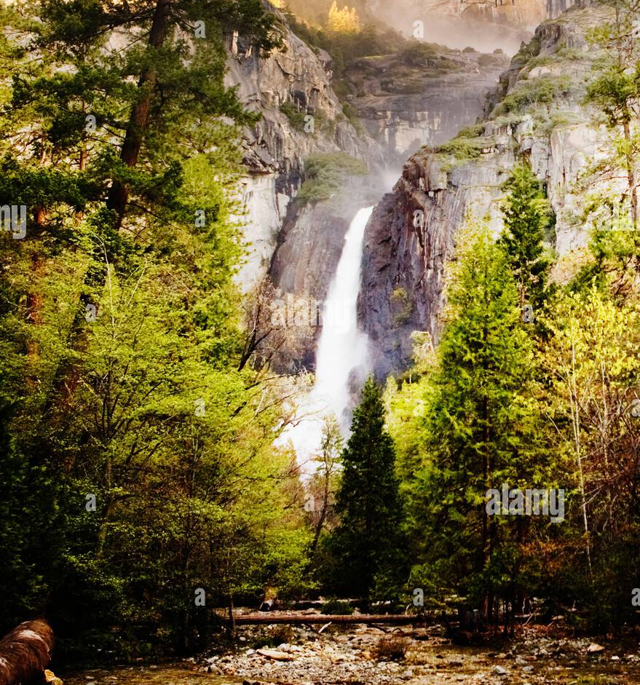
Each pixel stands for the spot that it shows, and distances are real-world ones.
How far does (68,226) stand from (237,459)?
7462mm

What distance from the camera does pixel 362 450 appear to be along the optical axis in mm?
30557

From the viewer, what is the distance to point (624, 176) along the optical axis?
14.2m

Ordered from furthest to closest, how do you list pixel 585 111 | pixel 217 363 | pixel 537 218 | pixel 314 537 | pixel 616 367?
pixel 585 111 > pixel 314 537 > pixel 537 218 > pixel 217 363 > pixel 616 367

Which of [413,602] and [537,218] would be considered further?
[537,218]

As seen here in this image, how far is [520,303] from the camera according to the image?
938 inches

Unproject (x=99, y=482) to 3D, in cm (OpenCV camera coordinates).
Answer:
(-442, 281, 1399)

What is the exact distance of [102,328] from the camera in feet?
45.6

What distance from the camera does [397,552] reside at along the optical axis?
91.2 feet

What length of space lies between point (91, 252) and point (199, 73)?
5786 mm

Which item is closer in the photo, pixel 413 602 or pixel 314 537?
pixel 413 602

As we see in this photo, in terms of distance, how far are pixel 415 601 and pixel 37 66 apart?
16682 mm

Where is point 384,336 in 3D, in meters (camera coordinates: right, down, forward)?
(7.06, -0.63, 76.87)

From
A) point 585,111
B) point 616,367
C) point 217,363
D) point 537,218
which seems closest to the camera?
point 616,367

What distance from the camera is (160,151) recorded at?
1829cm

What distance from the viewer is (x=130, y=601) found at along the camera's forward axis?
1377cm

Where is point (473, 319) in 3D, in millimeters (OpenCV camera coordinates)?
(3661, -554, 16826)

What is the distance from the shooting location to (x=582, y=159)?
6333cm

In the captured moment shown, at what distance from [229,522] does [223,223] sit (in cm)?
1288

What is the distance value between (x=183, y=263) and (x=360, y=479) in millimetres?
13242

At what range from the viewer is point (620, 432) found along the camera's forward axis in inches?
594

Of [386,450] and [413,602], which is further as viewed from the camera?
[386,450]

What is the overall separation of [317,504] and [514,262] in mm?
27168
